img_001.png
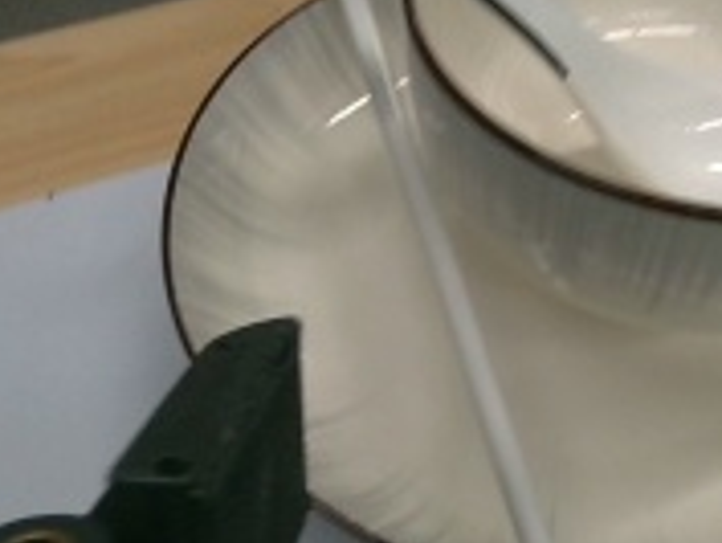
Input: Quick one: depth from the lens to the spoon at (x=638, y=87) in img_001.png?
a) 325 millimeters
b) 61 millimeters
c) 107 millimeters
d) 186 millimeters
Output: d
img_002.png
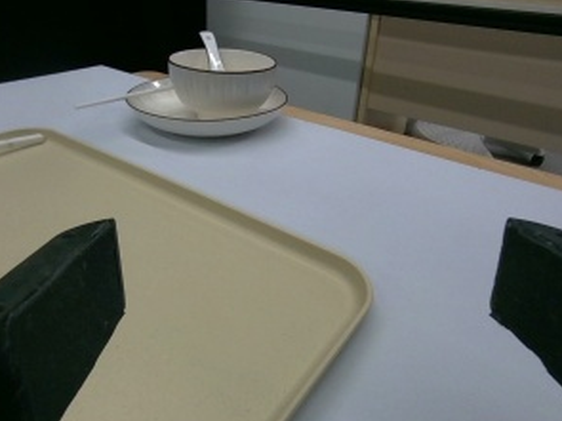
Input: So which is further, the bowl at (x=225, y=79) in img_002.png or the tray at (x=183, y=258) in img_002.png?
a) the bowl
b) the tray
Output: a
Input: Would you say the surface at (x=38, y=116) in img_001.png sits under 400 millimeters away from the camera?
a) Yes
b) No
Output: a
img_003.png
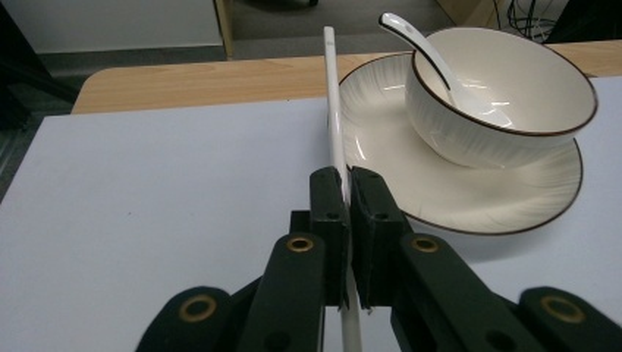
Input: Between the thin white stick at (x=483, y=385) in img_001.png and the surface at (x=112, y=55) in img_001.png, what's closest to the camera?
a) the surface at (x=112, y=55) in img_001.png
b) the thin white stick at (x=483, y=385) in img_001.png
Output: b
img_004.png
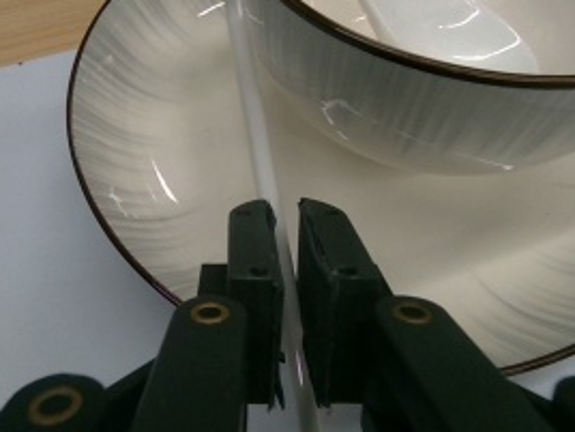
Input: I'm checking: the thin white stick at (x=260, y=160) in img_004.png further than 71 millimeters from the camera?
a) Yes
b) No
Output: a
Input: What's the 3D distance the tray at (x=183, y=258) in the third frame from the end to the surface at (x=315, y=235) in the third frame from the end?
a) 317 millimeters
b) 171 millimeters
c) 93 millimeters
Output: c
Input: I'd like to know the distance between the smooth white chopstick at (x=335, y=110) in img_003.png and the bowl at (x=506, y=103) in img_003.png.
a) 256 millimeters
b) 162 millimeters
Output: b
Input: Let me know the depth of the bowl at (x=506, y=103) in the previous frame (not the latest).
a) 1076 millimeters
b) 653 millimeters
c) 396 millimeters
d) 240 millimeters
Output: d
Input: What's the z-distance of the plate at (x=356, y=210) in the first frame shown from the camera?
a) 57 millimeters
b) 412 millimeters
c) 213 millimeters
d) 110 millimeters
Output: c
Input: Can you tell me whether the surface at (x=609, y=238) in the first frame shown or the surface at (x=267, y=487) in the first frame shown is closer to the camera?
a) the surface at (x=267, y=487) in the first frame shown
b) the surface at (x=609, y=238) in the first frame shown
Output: a
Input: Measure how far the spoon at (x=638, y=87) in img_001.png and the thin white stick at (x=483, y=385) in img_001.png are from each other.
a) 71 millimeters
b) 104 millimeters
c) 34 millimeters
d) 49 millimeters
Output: a
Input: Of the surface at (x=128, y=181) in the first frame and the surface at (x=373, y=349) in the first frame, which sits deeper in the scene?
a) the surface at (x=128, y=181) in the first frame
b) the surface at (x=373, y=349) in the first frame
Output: a
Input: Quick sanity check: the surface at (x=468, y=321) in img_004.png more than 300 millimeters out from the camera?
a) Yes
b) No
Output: b
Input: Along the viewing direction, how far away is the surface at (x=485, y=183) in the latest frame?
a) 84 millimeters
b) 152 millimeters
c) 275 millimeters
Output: b
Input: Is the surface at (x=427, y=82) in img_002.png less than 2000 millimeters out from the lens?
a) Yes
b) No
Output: a
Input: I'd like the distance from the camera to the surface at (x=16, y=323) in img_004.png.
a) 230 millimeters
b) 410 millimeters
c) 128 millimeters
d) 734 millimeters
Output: c
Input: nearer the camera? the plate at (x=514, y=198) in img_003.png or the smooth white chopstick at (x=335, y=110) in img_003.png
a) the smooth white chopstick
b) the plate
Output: a
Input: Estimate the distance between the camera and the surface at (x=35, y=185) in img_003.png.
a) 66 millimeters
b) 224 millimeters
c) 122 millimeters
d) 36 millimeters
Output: b
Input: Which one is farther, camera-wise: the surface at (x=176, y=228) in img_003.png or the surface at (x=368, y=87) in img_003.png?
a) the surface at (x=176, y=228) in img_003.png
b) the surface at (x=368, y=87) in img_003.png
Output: b
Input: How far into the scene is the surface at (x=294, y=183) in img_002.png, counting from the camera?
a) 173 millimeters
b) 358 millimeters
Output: b
